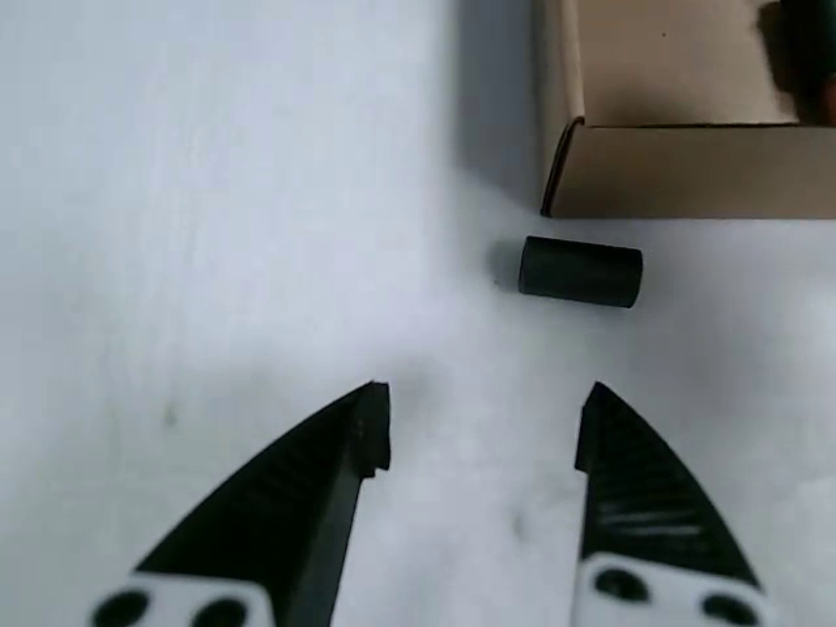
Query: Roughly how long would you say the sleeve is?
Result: Best guess, 1.4 inches.
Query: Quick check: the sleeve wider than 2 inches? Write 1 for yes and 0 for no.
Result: 0
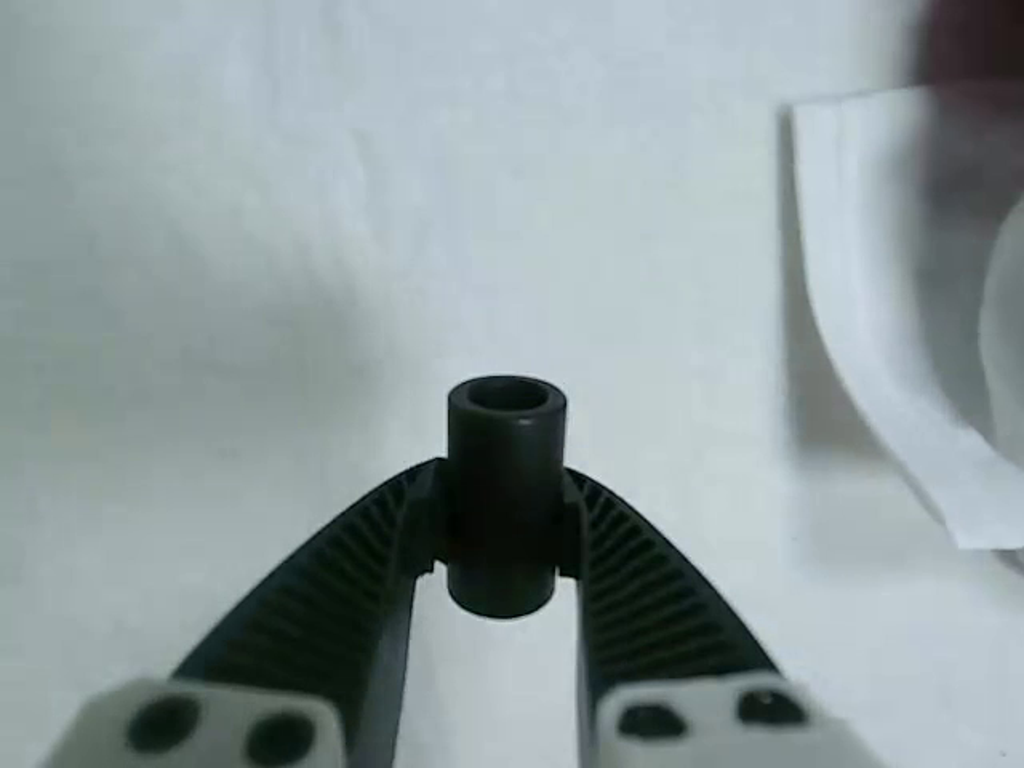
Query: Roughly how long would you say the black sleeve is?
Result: Best guess, 1.7 inches.
